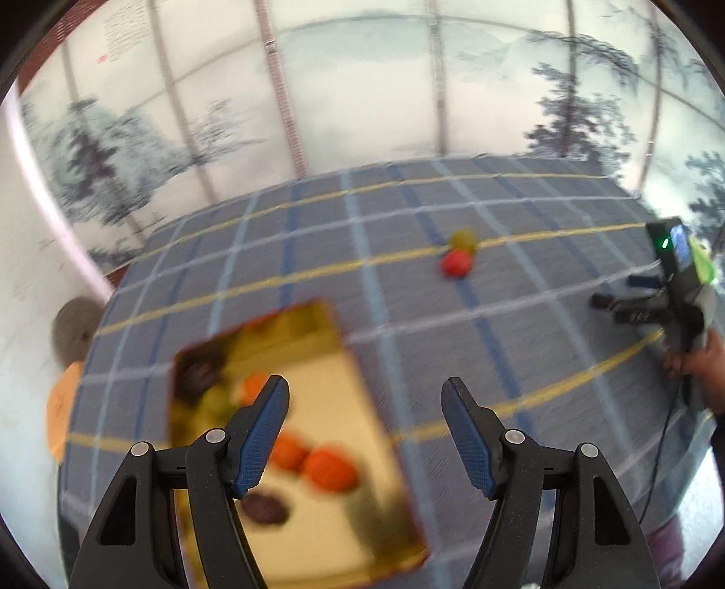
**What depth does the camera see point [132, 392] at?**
26.8cm

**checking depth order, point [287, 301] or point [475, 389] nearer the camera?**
Point [475, 389]

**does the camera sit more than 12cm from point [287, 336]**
Yes

